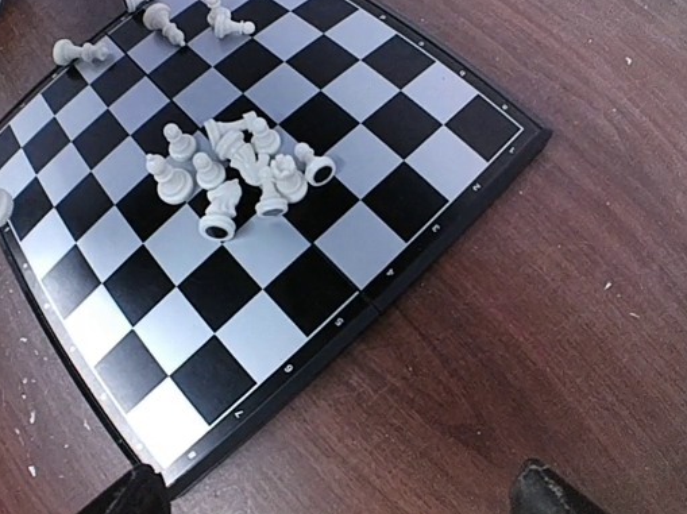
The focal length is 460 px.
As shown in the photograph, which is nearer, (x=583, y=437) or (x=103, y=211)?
(x=583, y=437)

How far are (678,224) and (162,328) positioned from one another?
30.2cm

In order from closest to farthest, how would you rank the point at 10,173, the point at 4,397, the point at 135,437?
the point at 135,437 → the point at 4,397 → the point at 10,173

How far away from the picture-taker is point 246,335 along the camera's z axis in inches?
8.27

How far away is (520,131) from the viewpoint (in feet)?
0.77

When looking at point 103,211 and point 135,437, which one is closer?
point 135,437

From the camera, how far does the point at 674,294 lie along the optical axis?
22.1 cm

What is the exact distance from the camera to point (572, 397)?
21.0cm

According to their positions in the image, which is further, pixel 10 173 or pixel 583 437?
pixel 10 173

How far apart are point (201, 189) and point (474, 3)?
0.746ft

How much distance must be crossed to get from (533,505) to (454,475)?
133 mm

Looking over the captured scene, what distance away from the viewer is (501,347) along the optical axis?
0.719 feet

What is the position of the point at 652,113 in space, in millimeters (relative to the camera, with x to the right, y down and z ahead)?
(212, -96, 254)

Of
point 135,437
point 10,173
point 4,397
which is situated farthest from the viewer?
point 10,173

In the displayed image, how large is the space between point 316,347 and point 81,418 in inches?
5.58

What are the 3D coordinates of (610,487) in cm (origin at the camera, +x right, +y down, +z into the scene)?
(14.3, 12.3, 19.5)

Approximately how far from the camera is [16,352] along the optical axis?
227 millimetres

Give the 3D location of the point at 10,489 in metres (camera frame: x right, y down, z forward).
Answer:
(-0.202, 0.144, 0.203)

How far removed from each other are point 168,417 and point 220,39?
223mm

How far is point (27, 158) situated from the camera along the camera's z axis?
245mm

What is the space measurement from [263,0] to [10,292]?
253 millimetres

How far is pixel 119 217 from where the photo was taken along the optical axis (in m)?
0.23

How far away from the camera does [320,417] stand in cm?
21.4
